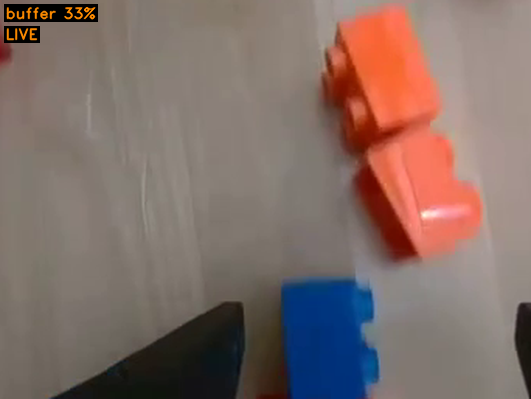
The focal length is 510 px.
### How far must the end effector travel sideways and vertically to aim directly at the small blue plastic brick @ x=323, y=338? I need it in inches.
I'd say 0.5 inches left and 0.5 inches down.

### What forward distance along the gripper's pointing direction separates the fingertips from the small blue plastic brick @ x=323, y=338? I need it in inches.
About 0.5 inches, forward only.

